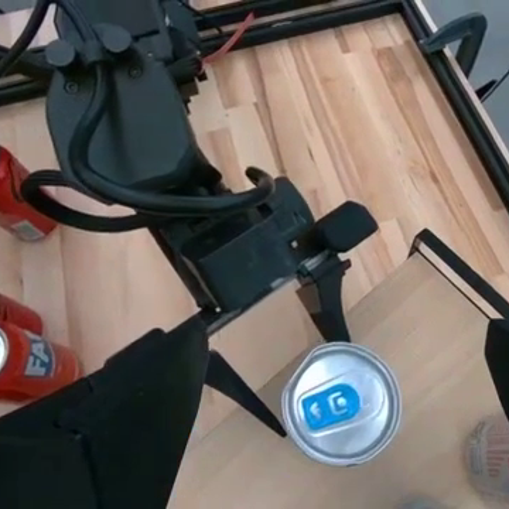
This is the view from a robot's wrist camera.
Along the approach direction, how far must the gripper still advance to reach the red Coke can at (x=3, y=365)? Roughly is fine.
8 in
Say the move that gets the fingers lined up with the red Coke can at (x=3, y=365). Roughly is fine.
10 in left, 6 in down
